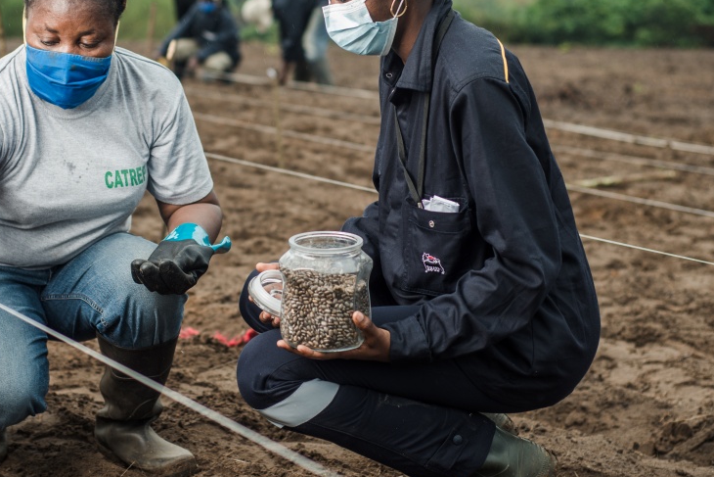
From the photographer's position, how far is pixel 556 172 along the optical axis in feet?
6.97

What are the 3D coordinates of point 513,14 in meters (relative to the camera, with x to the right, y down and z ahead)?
(2.73, -3.91, 17.10)

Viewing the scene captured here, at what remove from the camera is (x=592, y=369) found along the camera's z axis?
3603 millimetres

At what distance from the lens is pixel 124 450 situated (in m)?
2.61

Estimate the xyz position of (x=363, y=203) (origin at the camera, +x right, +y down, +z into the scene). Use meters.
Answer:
(0.03, -0.21, 5.69)

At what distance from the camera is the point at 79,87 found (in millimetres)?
2322

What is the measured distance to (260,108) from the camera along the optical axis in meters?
8.29

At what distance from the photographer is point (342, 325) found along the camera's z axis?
197 centimetres

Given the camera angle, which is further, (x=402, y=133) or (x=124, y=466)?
(x=124, y=466)

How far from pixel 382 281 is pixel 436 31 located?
627mm

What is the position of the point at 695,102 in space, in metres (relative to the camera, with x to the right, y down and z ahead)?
(3.23, -1.31, 9.52)

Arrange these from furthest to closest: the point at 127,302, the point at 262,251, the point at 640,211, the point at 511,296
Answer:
the point at 640,211
the point at 262,251
the point at 127,302
the point at 511,296

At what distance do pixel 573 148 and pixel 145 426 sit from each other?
5.27 meters

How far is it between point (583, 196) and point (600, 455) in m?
3.23

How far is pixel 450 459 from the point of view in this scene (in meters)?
2.16

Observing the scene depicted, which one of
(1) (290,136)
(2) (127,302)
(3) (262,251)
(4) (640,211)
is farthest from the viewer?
(1) (290,136)

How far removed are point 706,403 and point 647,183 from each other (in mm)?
3261

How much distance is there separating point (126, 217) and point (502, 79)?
120 centimetres

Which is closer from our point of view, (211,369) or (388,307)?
(388,307)

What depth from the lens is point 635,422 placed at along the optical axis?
3.21m

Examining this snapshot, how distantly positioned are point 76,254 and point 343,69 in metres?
9.83

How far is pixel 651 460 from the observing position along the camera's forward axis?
2907 millimetres

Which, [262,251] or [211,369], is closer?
[211,369]
